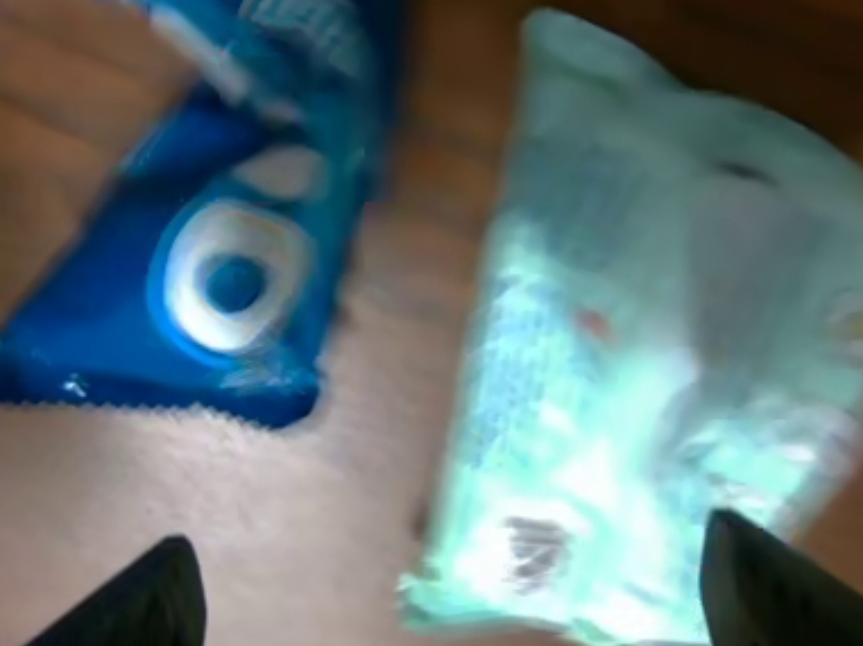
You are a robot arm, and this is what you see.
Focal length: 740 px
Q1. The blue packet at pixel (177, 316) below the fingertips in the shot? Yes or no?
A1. No.

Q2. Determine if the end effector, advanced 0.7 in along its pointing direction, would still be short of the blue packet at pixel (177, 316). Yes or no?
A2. yes

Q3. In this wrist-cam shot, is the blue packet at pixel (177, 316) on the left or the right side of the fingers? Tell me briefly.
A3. For alignment with the blue packet at pixel (177, 316), the direction of travel is left.

